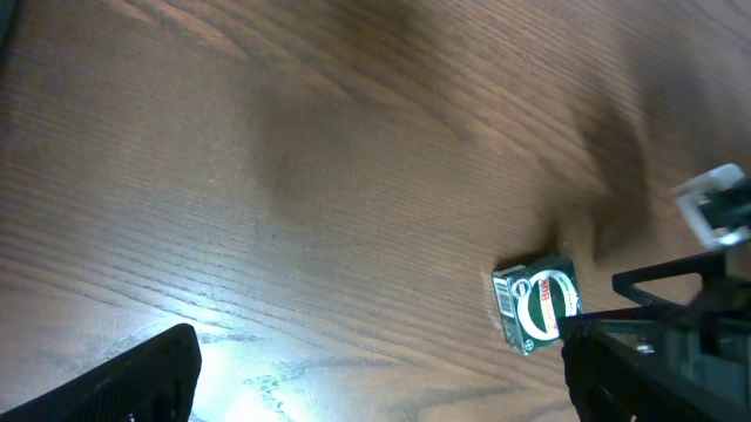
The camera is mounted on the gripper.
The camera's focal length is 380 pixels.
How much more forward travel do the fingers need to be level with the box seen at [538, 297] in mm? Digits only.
167
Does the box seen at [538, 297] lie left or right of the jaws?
right
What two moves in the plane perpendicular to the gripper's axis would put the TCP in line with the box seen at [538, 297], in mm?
right 125, down 118
